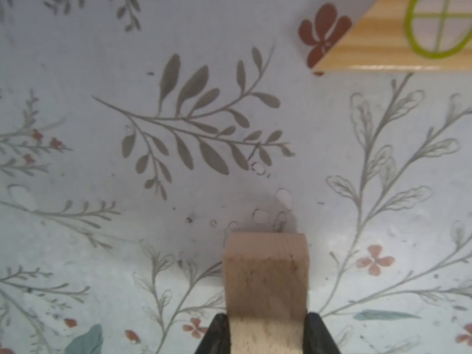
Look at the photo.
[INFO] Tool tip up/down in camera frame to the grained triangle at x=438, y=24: Up
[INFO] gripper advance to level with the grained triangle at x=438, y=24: 1.0 cm
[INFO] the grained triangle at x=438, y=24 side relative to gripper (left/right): Right
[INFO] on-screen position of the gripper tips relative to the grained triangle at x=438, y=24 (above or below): Below
